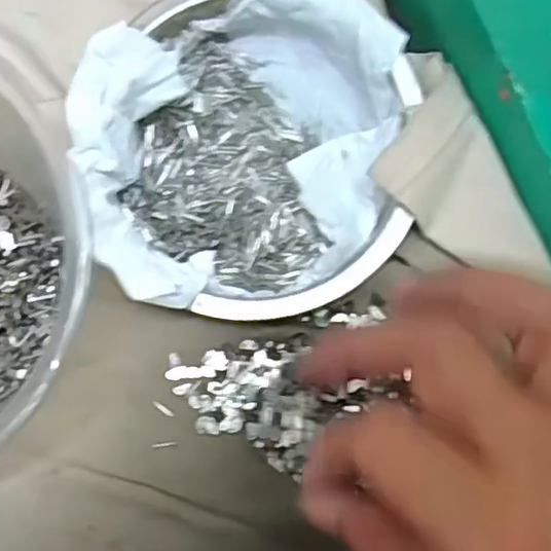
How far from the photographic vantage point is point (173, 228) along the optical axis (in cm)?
25.5

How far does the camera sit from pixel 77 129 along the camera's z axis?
23.0cm

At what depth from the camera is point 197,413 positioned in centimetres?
24.3

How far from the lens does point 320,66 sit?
0.874ft

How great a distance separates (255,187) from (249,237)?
0.020 meters

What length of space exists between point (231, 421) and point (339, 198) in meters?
0.094

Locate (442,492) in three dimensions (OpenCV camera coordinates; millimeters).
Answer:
(39, 52, 157)

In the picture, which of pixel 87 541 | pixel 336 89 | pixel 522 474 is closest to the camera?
pixel 522 474

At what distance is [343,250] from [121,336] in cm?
9.0

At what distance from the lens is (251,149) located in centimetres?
26.4

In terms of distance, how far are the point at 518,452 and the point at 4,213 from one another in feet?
0.620

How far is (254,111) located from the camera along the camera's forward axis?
26.7 centimetres

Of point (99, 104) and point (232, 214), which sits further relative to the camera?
point (232, 214)

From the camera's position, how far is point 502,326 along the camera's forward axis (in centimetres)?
17.1

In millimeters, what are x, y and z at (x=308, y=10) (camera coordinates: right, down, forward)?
(11, -94, 247)

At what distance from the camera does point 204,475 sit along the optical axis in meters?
0.239

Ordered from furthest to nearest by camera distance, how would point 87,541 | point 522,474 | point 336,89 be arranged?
point 336,89 > point 87,541 > point 522,474

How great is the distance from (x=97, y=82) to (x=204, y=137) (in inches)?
1.89

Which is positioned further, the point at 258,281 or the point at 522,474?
the point at 258,281

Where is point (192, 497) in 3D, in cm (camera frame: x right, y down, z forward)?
(-3.1, 8.2, 23.8)

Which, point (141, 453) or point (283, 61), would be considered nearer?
point (141, 453)

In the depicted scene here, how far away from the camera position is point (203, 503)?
0.238 metres

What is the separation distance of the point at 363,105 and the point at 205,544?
17.7cm
